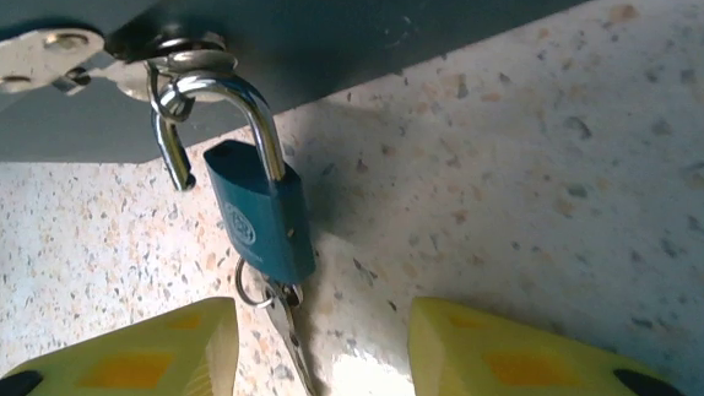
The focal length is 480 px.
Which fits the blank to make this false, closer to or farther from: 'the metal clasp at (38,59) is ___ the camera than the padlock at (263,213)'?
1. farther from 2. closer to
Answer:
1. farther from
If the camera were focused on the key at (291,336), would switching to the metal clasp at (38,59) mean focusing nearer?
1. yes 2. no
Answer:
1. yes
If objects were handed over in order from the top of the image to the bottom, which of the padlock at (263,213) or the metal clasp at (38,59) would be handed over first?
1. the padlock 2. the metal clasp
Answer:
2. the metal clasp
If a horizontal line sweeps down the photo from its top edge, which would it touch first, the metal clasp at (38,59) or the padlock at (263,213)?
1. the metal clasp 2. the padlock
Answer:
1. the metal clasp
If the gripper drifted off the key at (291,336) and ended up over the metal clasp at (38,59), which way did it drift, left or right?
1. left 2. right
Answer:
1. left
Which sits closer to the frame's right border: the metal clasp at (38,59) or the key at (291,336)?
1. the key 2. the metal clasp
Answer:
1. the key
